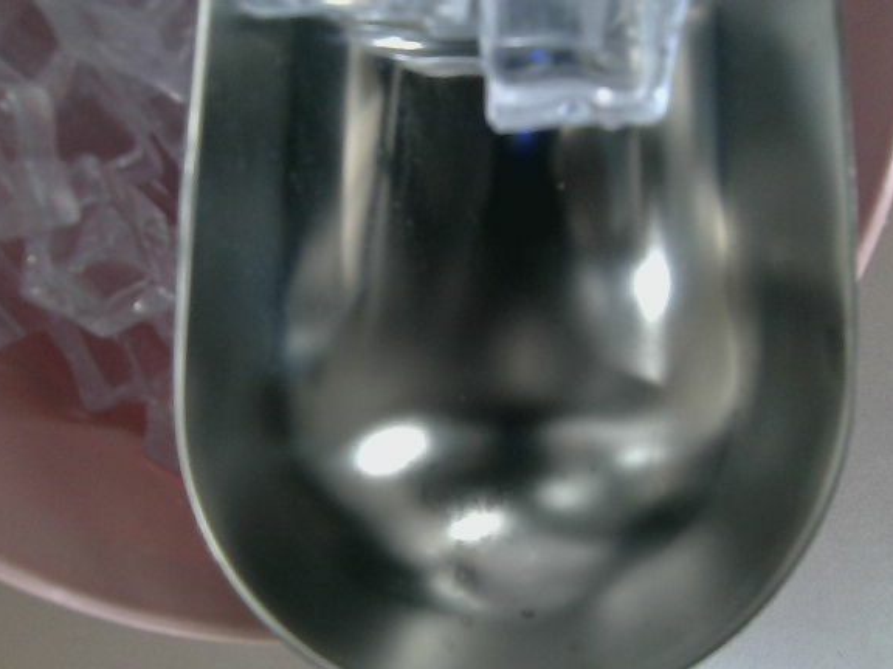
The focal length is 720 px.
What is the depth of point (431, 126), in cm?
11.8
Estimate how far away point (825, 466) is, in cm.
12.5
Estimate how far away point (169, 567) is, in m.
0.138
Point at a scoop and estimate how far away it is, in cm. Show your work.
Location: (517, 386)
Edge pixels: (179, 370), (851, 370)
Apparent size = 851 − 179 = 672 px
True size ≈ 11.3 cm
Distance from the camera = focal length × true size / apparent size = 720 × 11.3 / 672 = 12.1 cm
